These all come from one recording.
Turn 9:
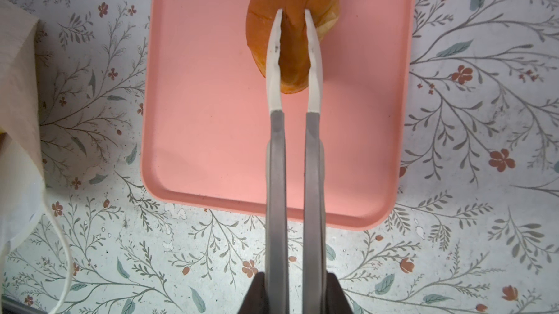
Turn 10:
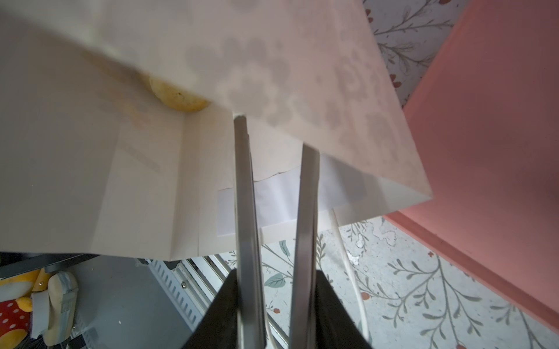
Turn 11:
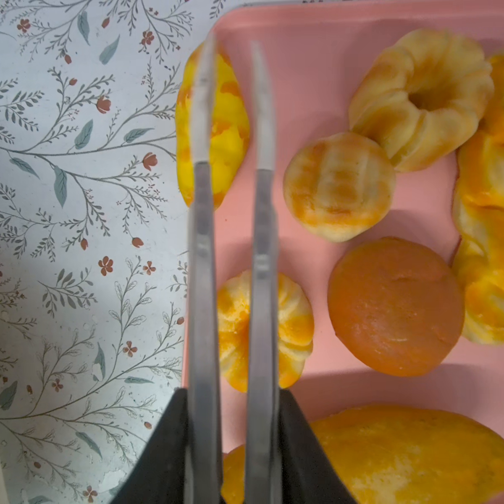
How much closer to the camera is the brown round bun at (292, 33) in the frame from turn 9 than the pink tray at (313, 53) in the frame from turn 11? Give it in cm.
9.5 cm

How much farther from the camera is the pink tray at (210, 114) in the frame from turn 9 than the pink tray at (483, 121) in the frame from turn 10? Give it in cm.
8.6 cm

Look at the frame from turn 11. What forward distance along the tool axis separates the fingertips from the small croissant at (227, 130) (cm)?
roughly 17.0 cm

